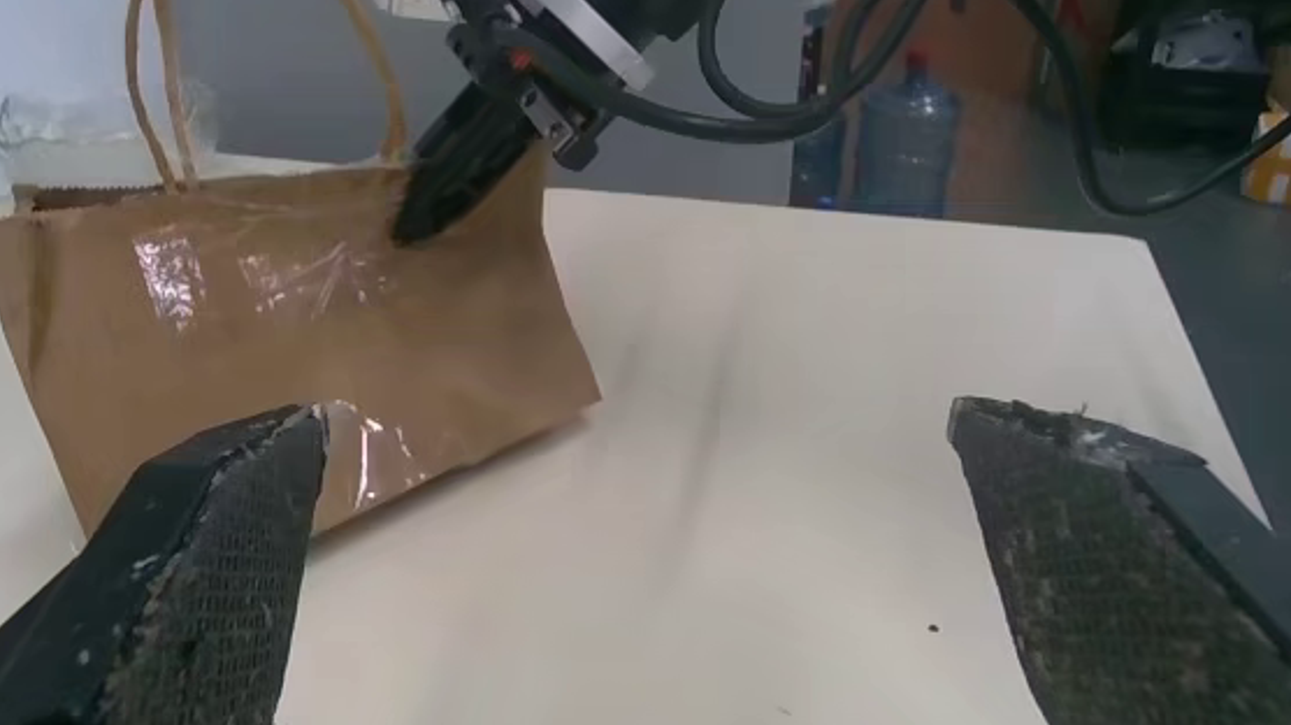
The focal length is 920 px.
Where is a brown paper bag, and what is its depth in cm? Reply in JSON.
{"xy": [166, 314], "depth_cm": 31.1}
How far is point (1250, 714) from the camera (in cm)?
6.0
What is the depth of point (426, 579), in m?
0.32
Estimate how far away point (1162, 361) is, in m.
0.44
